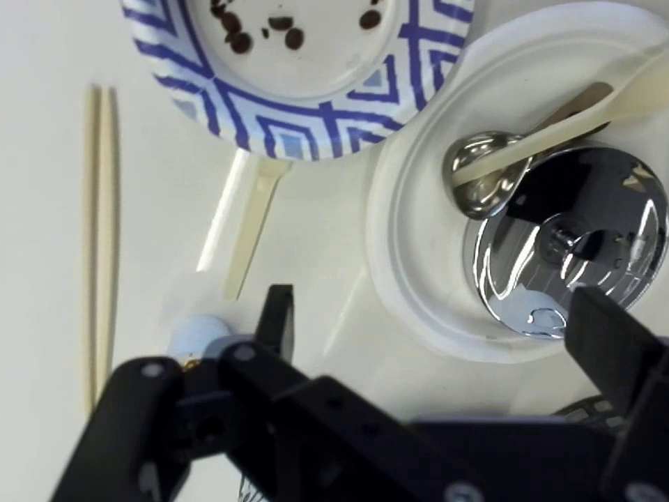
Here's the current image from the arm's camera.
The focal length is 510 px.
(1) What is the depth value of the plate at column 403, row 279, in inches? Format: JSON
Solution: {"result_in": 12.0}
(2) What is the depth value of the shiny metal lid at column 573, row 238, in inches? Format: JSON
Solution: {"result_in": 11.9}
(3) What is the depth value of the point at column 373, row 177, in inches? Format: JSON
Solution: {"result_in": 11.3}
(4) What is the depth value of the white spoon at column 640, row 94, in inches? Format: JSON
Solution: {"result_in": 11.1}
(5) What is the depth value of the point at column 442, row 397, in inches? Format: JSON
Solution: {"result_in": 14.5}
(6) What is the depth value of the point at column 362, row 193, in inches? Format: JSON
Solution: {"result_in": 11.5}
